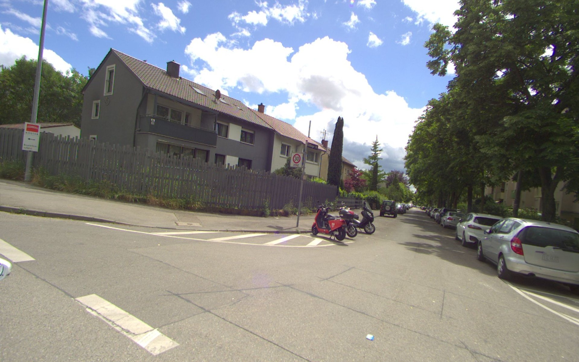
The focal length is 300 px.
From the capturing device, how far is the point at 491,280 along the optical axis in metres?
7.23

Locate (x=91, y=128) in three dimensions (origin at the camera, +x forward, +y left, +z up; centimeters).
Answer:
(2327, 1556, 455)

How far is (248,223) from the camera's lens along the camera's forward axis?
35.8ft

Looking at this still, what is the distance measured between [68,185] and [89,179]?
74 centimetres

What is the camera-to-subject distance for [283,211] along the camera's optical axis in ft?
49.7

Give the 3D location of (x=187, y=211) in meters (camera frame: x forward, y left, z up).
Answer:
(11.16, 3.87, -0.79)

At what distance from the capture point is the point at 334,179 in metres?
25.5

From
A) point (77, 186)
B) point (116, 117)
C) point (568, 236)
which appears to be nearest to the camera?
point (568, 236)

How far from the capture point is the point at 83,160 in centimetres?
1088

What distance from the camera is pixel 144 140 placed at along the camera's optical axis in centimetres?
1874

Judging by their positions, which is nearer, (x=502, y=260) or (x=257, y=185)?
(x=502, y=260)

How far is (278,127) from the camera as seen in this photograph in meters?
31.6

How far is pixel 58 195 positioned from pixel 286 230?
7534mm

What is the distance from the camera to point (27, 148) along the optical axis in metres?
11.1

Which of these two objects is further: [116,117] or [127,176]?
[116,117]

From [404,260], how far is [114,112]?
2161 centimetres

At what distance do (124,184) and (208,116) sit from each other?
13410 mm

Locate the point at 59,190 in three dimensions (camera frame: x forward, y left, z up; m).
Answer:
(10.52, 8.16, -0.04)

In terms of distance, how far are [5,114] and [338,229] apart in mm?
33287

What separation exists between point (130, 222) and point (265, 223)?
4.81m

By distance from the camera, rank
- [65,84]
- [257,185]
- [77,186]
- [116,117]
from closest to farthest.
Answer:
1. [77,186]
2. [257,185]
3. [116,117]
4. [65,84]

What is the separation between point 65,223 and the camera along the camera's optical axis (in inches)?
272

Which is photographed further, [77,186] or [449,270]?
[77,186]
